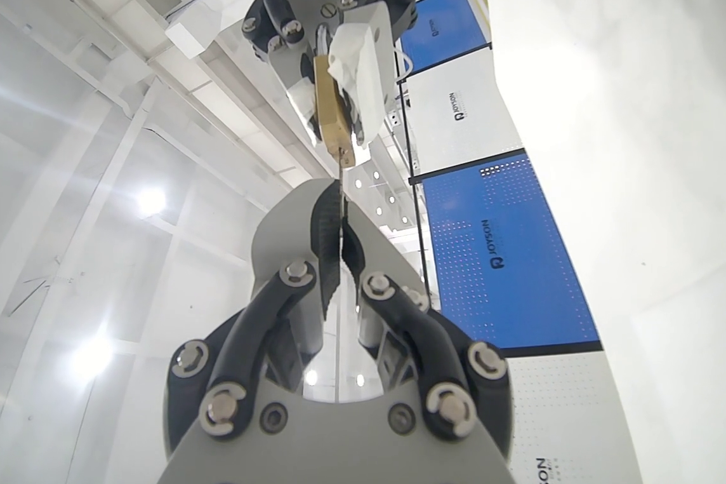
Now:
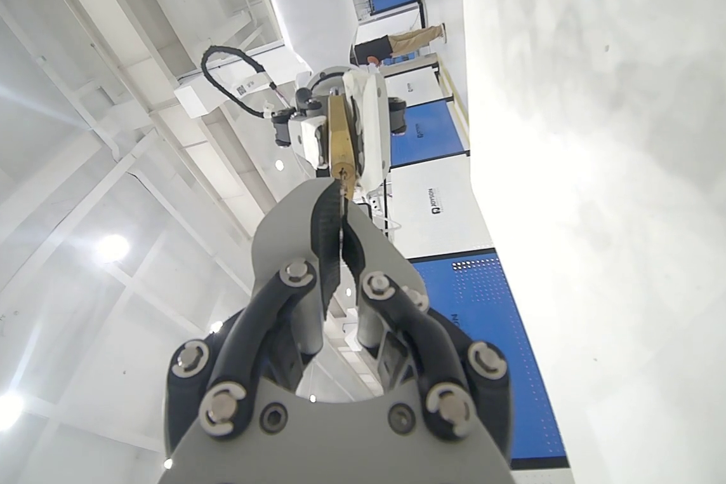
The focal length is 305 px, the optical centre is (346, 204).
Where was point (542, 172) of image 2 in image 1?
[581, 52]
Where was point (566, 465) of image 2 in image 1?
[601, 349]
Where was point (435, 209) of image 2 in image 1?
[458, 115]
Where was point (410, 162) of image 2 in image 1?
[427, 67]
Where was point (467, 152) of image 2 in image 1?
[489, 45]
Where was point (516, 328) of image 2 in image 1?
[550, 227]
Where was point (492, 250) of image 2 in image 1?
[522, 151]
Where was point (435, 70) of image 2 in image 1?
out of view
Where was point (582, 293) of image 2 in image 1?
[628, 194]
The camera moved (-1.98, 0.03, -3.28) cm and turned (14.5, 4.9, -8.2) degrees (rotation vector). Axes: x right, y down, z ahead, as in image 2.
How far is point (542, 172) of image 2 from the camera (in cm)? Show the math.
Match in image 1: (581, 52)
Lens distortion: too large to triangulate
Estimated depth ≈ 32.5 cm
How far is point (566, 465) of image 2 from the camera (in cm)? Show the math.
Match in image 1: (601, 349)
Lens distortion: too large to triangulate
Estimated depth ≈ 146.9 cm
